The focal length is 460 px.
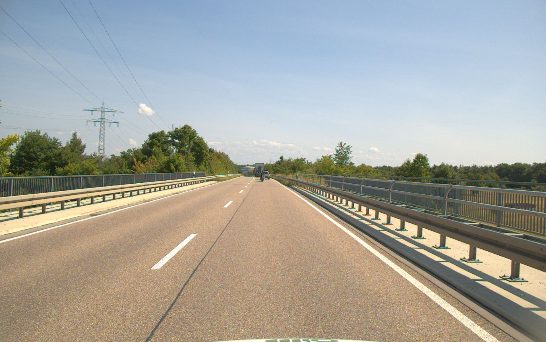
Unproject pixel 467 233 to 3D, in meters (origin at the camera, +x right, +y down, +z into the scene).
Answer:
(2.99, 0.98, 7.23)

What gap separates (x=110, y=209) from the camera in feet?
56.2

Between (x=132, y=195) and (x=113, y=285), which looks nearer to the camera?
(x=113, y=285)

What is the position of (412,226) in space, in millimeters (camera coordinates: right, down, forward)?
(3536, 1453, 12019)

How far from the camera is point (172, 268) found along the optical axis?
7.07m

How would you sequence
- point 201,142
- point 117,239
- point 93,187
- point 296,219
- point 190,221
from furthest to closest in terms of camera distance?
point 201,142 > point 93,187 > point 296,219 > point 190,221 > point 117,239

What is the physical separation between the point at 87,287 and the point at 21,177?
1036 centimetres

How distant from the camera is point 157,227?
12.1 metres

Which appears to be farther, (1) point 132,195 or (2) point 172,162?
(2) point 172,162

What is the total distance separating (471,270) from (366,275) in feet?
5.17

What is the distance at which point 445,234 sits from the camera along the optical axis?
907 cm

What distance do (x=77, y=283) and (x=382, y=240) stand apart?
6348 mm

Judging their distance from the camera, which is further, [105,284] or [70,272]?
[70,272]

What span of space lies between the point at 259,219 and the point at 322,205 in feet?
20.5

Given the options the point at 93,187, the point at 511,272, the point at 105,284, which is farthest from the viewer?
the point at 93,187

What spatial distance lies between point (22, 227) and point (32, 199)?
6.20ft

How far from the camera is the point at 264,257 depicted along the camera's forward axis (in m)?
8.07

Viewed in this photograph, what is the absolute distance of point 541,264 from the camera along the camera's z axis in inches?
209

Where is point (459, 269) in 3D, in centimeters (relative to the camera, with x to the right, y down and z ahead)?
(273, 144, 689)

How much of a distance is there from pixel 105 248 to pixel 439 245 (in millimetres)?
6465

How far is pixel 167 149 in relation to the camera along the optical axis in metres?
72.2

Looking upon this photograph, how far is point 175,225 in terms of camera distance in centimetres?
1249

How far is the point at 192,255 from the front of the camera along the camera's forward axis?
8.17 meters
